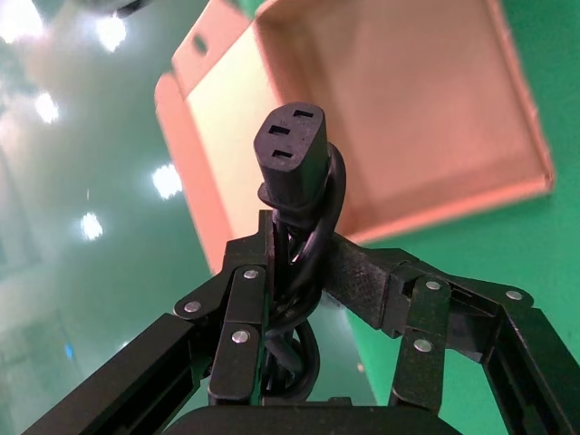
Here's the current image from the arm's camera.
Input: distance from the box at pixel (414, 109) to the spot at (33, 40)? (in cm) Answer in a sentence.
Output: The direct distance between the box at pixel (414, 109) and the spot at (33, 40) works out to 66cm.
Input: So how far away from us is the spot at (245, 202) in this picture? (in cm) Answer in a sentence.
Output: The range from the camera to the spot at (245, 202) is 49cm.
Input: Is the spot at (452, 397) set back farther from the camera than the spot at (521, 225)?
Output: Yes
